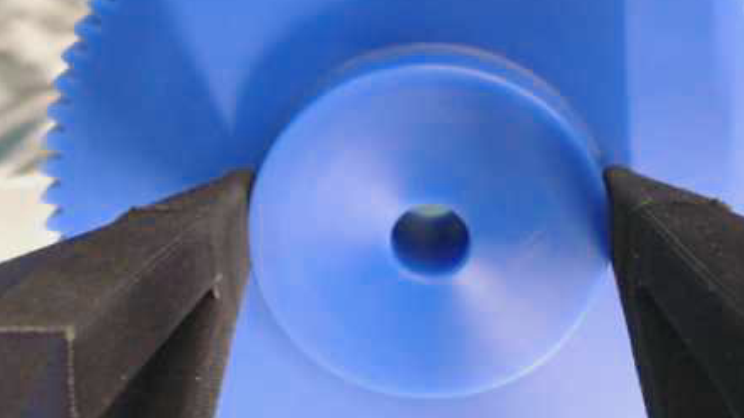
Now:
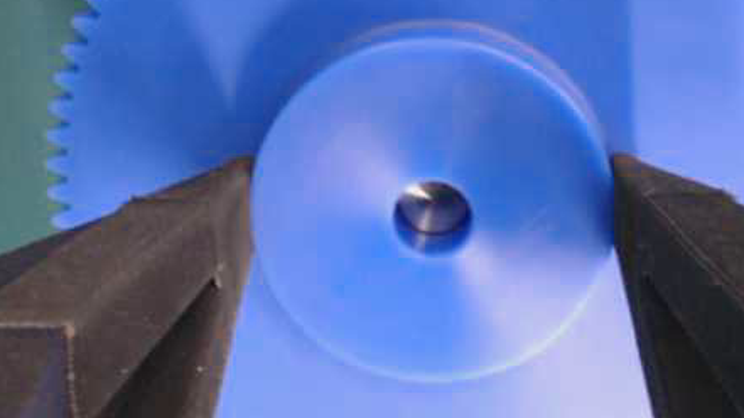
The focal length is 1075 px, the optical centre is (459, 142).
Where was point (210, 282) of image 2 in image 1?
on the gripper
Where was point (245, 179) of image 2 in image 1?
moved
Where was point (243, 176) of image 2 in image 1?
moved
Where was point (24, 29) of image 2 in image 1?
out of view
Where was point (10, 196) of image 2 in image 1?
out of view
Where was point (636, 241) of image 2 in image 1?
on the gripper
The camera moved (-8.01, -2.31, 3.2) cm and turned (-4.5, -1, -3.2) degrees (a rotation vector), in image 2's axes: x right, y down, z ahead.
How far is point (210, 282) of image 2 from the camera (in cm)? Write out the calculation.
Match in image 1: it moves with the camera, so can't triangulate
Depth ≈ 14.4 cm
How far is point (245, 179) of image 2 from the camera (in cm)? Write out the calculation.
Match in image 1: it moved, so can't triangulate
Depth ≈ 15.5 cm
